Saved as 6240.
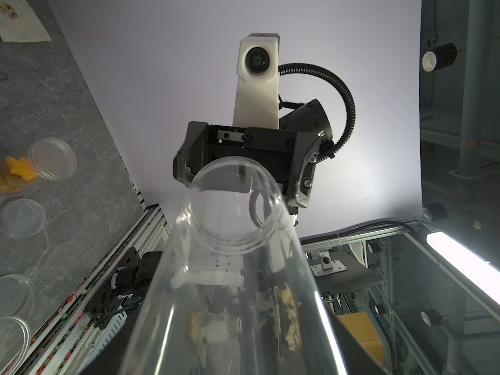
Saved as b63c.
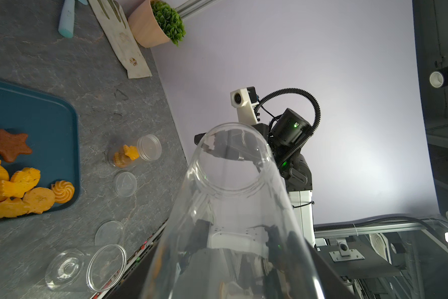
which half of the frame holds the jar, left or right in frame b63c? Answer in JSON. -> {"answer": "left"}
